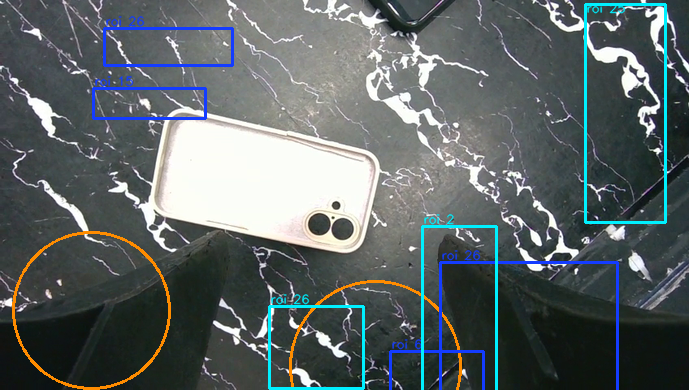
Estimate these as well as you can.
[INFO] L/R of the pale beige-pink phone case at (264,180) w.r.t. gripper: Left.
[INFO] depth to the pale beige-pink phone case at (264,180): 254 millimeters.
